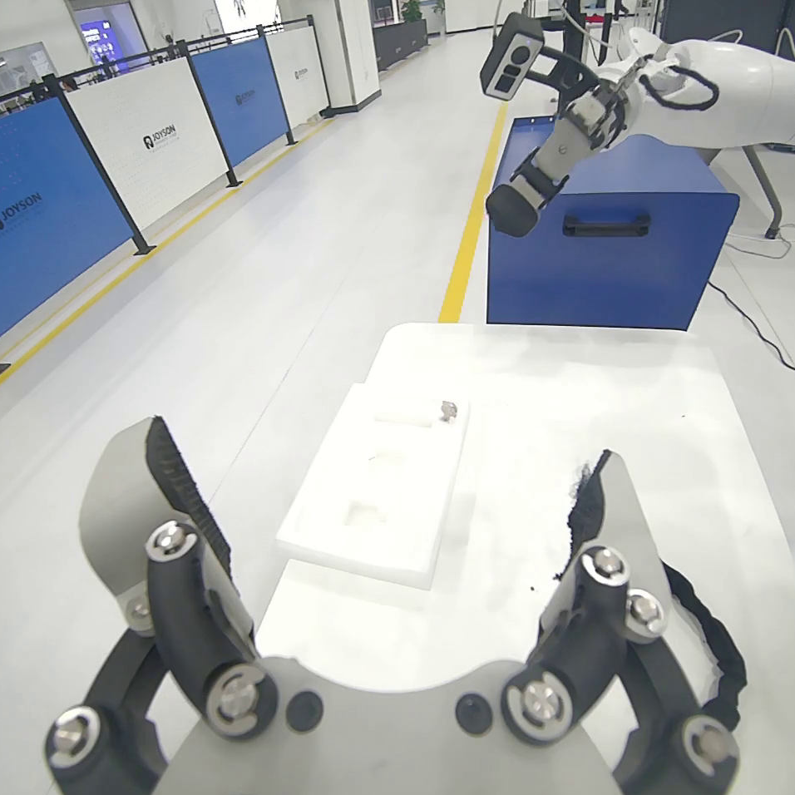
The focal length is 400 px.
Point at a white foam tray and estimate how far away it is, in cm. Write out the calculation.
Pixel: (368, 509)
Opposite edges: (312, 463), (450, 494)
Span in pixels = √((450 - 312)² + (494 - 463)²) = 141 px
Actual span ≈ 20.1 cm
Depth = focal length · actual span / span in pixels = 400 · 20.1 / 141 = 57.0 cm
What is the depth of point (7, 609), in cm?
120.4
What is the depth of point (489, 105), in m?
4.400
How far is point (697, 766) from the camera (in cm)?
6.1
